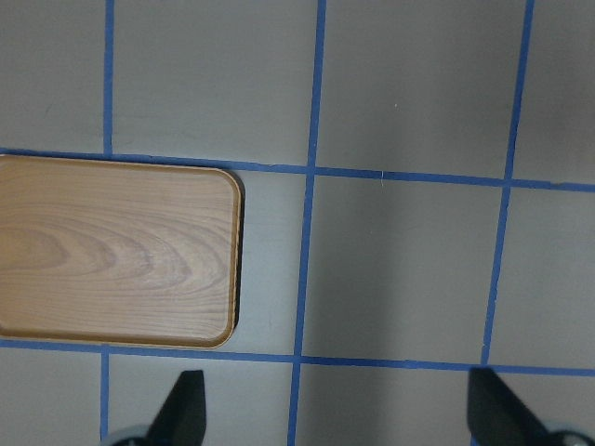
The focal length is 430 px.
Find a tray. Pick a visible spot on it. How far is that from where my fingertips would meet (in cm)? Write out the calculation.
Where the fingertips would meet: pixel (333, 378), depth ≈ 16.0 cm
Tray: pixel (118, 251), depth ≈ 52.2 cm
Ahead = object depth - fingertip depth = 52.2 - 16.0 = 36.2 cm
Right of the fingertips ≈ -23.4 cm
Down from the fingertips ≈ -2.3 cm
Distance = sqrt(ahead^2 + right^2 + down^2) = sqrt(36.2^2 + (-23.4)^2 + (-2.3)^2) = 43.2 cm
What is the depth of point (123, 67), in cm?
49.9
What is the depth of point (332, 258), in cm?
53.2
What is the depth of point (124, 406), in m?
0.549
